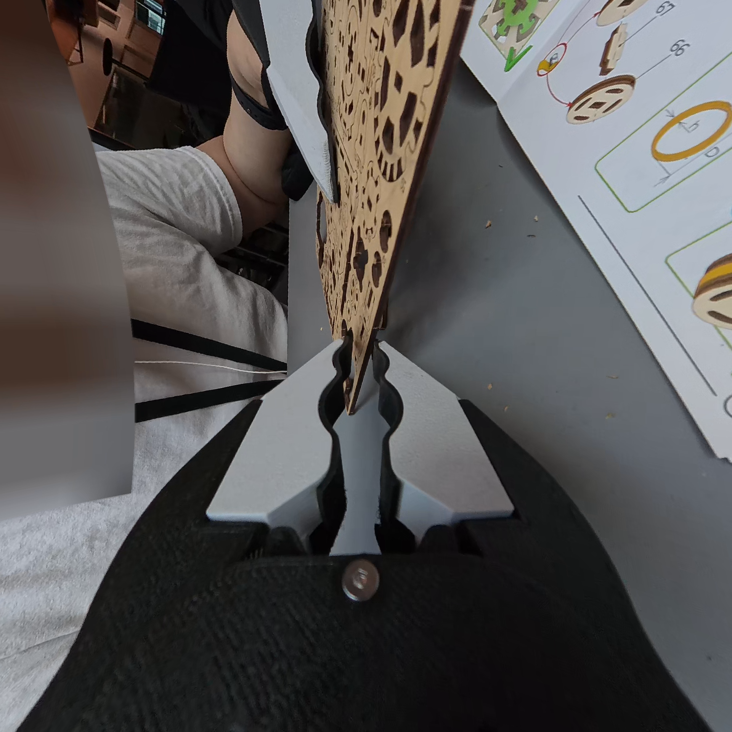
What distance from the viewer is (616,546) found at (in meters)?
0.081

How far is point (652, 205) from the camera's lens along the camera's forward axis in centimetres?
8.4

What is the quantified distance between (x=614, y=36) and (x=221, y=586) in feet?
0.574

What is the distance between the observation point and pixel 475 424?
8.6 centimetres

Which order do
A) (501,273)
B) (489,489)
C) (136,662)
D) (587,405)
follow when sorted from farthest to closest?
(501,273) → (587,405) → (489,489) → (136,662)

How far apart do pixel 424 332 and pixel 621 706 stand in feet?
0.425

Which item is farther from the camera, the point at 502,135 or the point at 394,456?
the point at 502,135

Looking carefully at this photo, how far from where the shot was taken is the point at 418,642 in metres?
0.043

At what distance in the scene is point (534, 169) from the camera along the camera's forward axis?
11.7 centimetres

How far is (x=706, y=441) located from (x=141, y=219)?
42.2cm

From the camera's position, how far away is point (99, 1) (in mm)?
4058

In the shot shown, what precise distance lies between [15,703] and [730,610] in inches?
13.14

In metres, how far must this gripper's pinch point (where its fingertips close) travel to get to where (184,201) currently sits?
0.329

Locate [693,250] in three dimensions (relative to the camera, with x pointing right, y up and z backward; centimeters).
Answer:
(8.2, 2.9, -7.6)

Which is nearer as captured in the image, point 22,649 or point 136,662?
point 136,662

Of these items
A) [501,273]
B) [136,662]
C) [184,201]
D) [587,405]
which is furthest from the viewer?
[184,201]

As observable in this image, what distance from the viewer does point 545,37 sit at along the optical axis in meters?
0.117

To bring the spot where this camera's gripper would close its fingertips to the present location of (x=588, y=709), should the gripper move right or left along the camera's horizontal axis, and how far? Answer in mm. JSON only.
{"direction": "right", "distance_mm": 29}

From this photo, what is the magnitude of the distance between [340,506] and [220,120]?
102.46 inches

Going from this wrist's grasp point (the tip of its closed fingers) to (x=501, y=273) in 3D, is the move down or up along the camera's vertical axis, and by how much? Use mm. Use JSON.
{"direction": "up", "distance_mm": 24}

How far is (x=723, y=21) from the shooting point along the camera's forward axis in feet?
0.249

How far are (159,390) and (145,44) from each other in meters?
6.328

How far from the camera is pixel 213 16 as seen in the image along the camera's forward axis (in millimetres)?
722

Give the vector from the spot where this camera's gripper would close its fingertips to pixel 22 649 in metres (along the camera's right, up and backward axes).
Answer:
(-0.205, -0.184, -0.031)

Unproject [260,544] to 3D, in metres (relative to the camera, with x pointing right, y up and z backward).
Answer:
(-0.021, -0.035, -0.061)

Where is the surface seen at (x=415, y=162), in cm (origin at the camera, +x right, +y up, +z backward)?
(1.2, 4.9, -7.5)

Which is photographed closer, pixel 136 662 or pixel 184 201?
pixel 136 662
